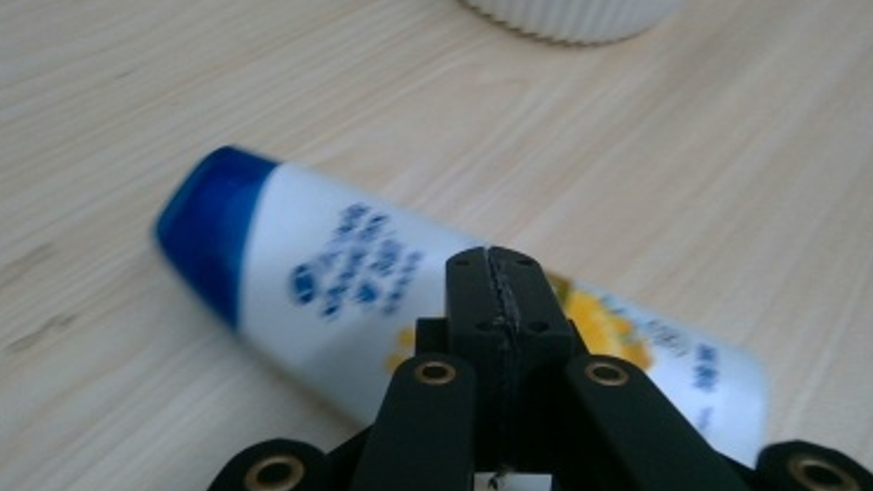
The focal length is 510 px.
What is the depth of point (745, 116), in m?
0.228
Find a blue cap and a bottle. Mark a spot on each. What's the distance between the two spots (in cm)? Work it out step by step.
Blue cap: at (202, 226), depth: about 13.6 cm
Bottle: at (306, 261), depth: about 13.1 cm
Offset in the image plane: about 3.1 cm
Depth offset = 13.6 - 13.1 = 0.5 cm
Distance = sqrt(offset in the image plane^2 + depth offset^2) = sqrt(3.1^2 + 0.5^2) = 3.1 cm
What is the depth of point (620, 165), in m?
0.206
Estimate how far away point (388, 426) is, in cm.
6.1
